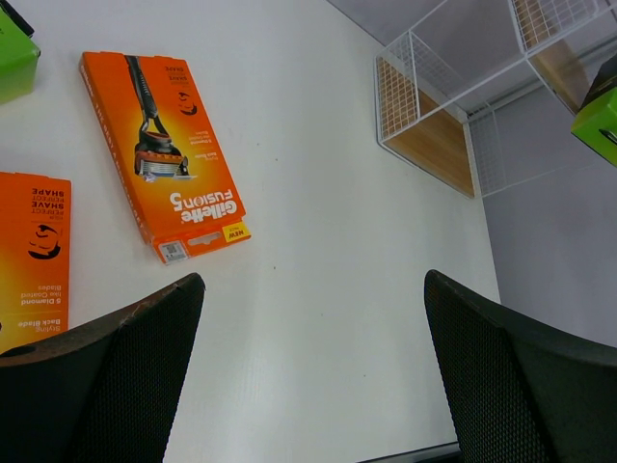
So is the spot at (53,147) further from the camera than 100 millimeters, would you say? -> yes
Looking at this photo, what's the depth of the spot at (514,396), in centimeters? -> 8.1 centimeters
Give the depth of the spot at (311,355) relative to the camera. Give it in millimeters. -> 421 millimeters
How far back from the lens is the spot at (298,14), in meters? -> 0.581 meters
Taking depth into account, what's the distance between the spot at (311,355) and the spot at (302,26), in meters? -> 0.483 meters
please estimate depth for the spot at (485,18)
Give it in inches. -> 28.2 inches
